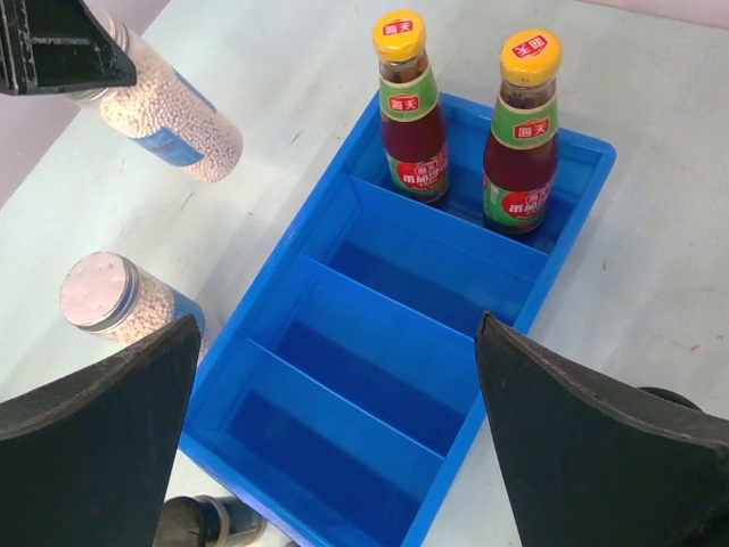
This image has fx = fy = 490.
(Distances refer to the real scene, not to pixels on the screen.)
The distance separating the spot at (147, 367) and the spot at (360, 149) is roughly 345 mm.
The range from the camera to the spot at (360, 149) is 424 mm.
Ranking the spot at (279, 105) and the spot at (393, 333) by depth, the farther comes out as the spot at (279, 105).
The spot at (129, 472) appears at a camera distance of 97 mm.
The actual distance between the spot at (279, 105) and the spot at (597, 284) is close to 383 mm.
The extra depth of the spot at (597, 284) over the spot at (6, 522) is 353 mm.
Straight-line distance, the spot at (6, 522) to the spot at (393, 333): 374 mm.
